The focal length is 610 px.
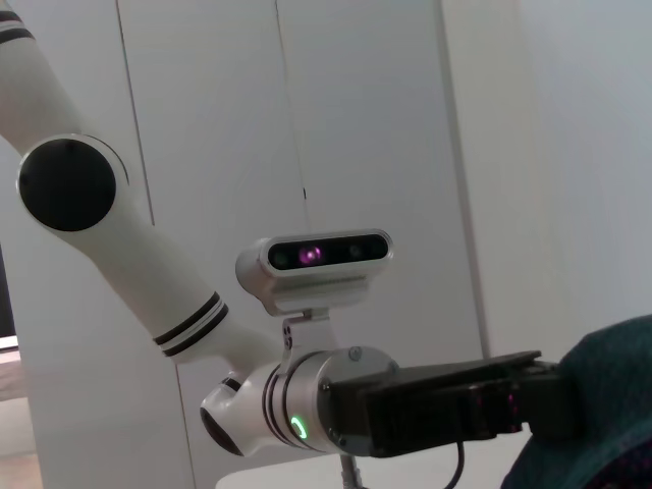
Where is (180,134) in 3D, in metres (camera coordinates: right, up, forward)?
(-0.354, 0.261, 1.443)

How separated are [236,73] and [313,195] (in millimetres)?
332

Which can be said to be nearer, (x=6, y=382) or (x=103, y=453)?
(x=103, y=453)

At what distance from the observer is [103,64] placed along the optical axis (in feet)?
4.729

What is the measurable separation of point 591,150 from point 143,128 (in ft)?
3.271

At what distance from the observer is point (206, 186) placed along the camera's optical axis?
4.732ft

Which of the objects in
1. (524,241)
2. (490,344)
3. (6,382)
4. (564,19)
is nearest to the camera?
(564,19)

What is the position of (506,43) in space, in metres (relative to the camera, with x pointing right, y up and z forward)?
(0.305, 0.358, 1.092)

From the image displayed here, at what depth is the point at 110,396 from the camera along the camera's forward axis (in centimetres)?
145.7

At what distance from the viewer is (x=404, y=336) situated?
4.724 ft

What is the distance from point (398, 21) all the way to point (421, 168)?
0.341 metres

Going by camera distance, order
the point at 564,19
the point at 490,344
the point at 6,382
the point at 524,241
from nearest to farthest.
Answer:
the point at 564,19
the point at 524,241
the point at 490,344
the point at 6,382

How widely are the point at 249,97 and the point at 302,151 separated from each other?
0.175m

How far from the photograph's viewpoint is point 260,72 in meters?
1.439

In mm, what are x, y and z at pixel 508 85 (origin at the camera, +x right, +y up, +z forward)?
(314, 289, 1108)

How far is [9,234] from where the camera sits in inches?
57.01

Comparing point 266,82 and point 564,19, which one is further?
point 266,82

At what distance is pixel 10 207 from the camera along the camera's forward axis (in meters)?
1.445

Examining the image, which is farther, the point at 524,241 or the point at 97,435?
the point at 97,435

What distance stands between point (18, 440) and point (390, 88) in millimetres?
2660

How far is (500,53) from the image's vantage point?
1.123m

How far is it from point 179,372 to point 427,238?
0.660m

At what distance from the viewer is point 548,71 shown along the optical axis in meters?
0.951
